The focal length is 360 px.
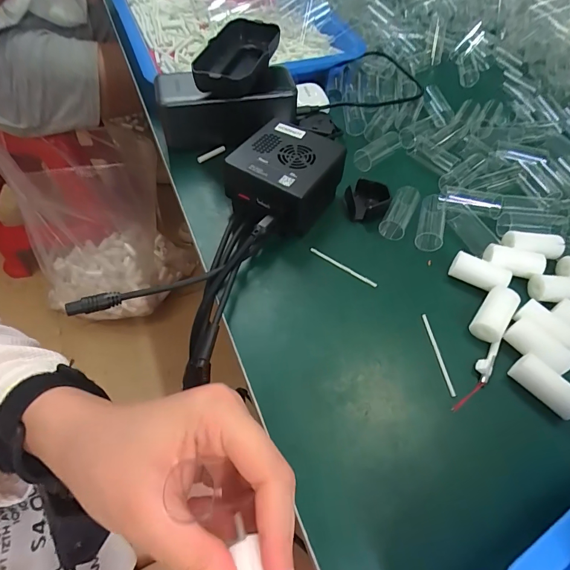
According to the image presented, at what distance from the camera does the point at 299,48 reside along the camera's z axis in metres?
0.450

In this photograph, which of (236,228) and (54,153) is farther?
(54,153)

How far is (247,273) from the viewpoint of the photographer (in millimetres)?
289

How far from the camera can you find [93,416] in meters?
0.178

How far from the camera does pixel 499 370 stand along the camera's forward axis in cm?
24.8

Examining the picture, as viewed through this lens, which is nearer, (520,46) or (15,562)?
(15,562)

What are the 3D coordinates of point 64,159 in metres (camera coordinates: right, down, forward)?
(-0.505, -0.288, 0.834)

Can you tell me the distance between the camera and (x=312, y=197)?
28.2 cm

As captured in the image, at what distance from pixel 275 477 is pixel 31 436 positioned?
0.125 metres

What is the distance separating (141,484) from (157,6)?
1.935 feet

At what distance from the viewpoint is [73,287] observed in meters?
0.987

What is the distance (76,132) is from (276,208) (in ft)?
2.469

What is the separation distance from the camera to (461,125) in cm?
39.0

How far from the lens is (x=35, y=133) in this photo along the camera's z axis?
724 mm

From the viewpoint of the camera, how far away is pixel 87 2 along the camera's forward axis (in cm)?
77.1

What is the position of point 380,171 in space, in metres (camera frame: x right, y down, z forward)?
(0.096, -0.115, 0.366)

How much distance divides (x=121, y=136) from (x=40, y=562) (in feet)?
2.530

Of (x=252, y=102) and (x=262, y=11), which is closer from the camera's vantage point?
(x=252, y=102)

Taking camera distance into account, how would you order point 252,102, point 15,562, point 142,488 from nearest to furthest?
point 142,488, point 15,562, point 252,102

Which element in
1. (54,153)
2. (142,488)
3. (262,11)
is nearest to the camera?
(142,488)

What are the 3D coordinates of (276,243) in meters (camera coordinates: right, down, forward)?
(-0.007, -0.035, 0.302)

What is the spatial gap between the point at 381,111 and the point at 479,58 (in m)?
0.227

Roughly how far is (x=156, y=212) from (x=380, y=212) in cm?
85.5
